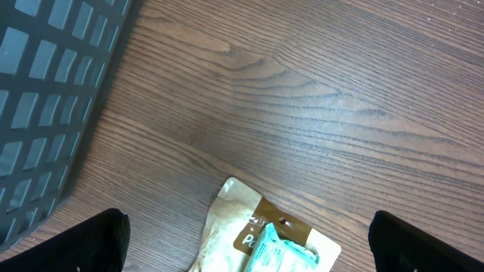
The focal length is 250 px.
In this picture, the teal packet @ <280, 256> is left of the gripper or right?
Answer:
Horizontally, the teal packet @ <280, 256> is offset from the gripper to the right.
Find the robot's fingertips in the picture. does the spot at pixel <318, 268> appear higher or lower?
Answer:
In the picture, the spot at pixel <318, 268> appears lower than the robot's fingertips.
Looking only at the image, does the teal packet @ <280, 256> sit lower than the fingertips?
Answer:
Yes.
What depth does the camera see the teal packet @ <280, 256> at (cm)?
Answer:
From where the picture was taken, the teal packet @ <280, 256> is about 24.8 centimetres away.
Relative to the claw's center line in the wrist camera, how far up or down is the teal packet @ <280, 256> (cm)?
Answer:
To bring the jaws onto the teal packet @ <280, 256> vertically in the wrist view, the gripper should travel 14.6 centimetres down.
